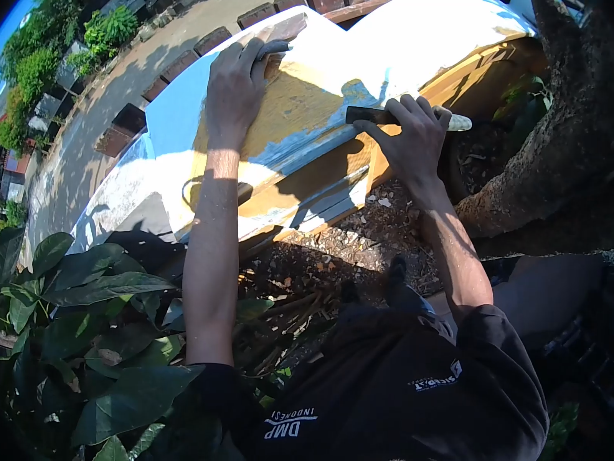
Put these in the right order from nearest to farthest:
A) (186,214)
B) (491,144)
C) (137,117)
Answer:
(186,214), (137,117), (491,144)

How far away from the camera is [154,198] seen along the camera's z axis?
0.416 metres

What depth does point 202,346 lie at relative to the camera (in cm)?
23.3

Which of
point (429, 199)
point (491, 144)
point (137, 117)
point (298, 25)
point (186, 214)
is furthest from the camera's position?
point (491, 144)

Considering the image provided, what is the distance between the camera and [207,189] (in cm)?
27.6

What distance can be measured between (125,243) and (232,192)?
481mm

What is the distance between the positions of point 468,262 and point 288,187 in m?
0.430

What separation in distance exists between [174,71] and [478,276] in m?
0.827

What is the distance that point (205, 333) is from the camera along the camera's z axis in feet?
0.794

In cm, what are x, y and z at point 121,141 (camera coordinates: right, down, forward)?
(-64.5, -30.3, 58.8)

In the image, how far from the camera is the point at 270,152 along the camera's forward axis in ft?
1.098

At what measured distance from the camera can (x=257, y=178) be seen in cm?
35.6

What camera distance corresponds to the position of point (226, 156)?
0.905 feet

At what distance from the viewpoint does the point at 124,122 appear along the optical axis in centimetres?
52.1

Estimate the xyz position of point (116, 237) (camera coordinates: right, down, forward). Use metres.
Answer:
(-0.481, 0.023, 0.453)

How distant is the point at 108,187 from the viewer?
1.439 feet

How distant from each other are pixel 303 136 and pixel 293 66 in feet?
0.366

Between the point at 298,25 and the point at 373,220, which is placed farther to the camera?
the point at 373,220

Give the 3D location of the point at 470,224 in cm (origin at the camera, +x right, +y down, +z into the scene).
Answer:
(32.0, -0.8, 38.3)

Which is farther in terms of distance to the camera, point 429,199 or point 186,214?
point 186,214

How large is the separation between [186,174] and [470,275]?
0.461 meters

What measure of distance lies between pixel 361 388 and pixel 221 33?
31.75 inches

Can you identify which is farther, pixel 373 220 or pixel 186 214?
pixel 373 220
